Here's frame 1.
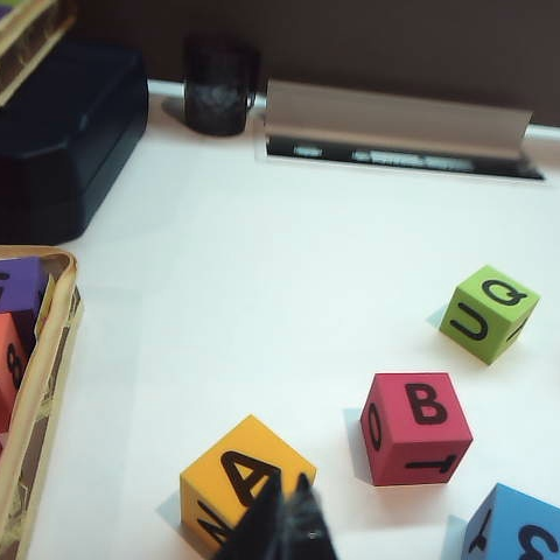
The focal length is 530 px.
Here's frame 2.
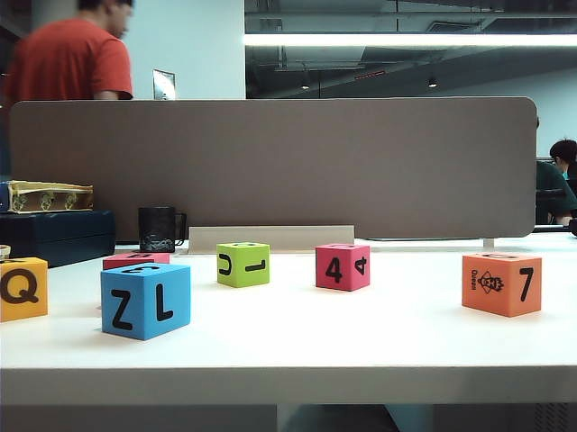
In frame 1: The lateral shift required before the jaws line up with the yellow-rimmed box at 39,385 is 0.157 metres left.
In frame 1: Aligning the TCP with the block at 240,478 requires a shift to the left.
